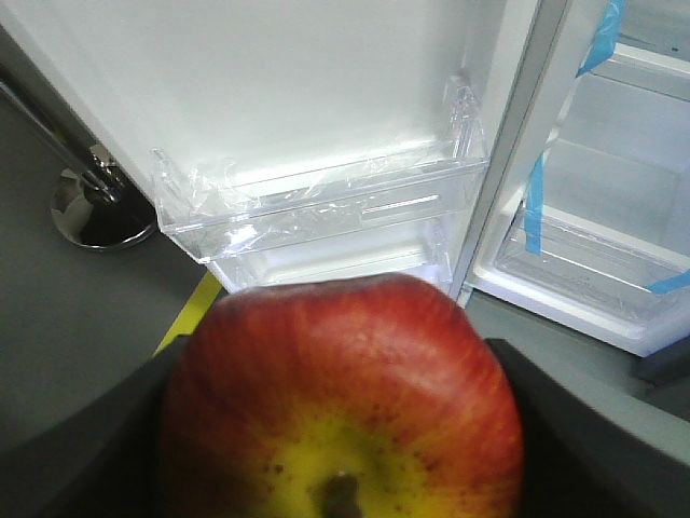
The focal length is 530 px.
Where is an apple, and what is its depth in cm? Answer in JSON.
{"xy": [350, 398], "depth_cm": 8.4}
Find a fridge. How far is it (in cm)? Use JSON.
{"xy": [439, 140], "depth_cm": 51.2}
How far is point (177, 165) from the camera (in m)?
0.47
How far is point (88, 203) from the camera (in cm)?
129.1
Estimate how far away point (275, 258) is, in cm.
70.0
